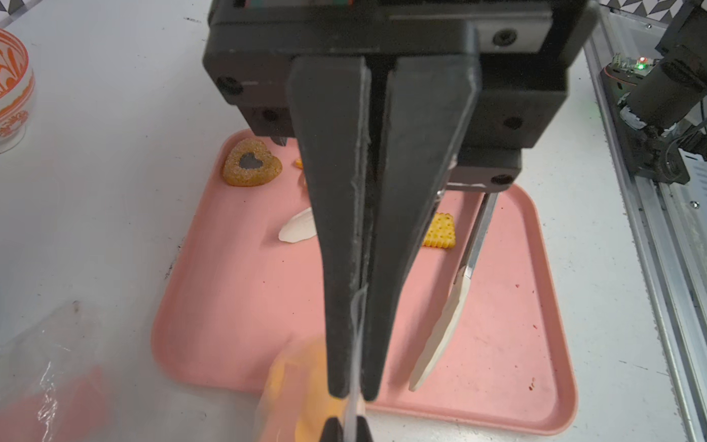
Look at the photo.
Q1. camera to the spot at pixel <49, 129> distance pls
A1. ~29.6 centimeters

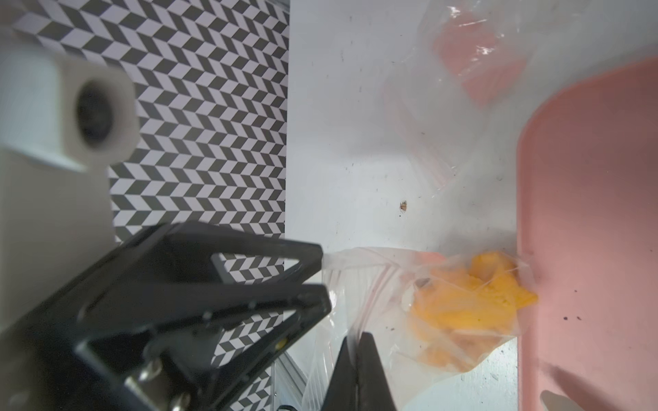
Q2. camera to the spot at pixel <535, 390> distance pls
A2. ~17.2 centimeters

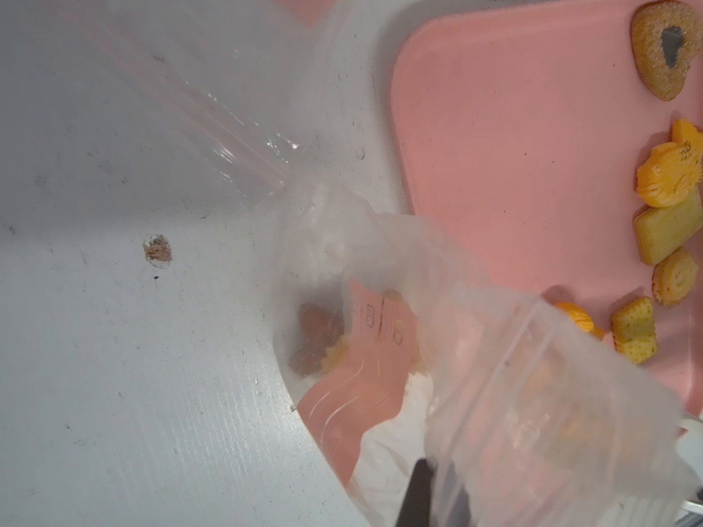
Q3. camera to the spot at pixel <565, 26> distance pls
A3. ~18.7 centimeters

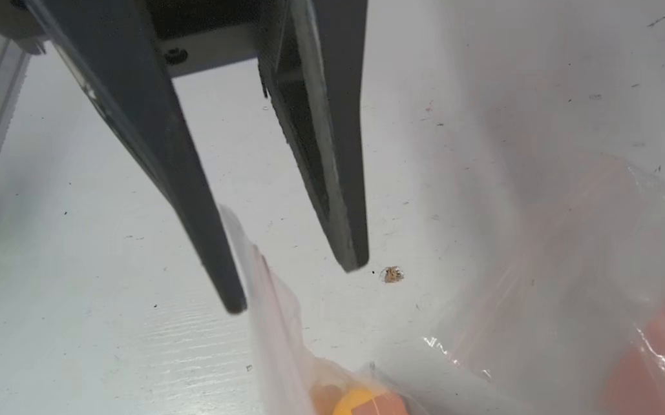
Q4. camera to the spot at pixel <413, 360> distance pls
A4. ~22.6 centimeters

